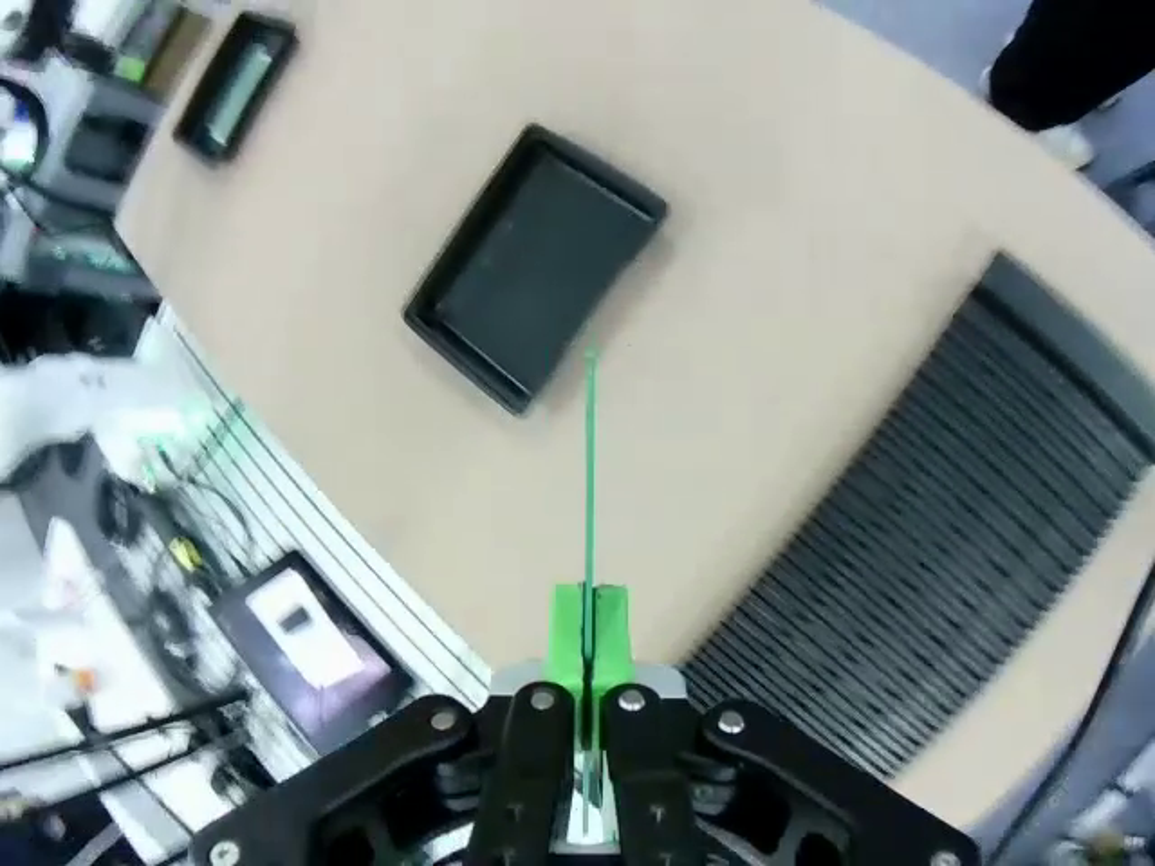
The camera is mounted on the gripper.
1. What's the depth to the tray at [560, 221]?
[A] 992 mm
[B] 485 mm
B
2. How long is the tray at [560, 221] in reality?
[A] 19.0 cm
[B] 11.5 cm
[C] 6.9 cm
A
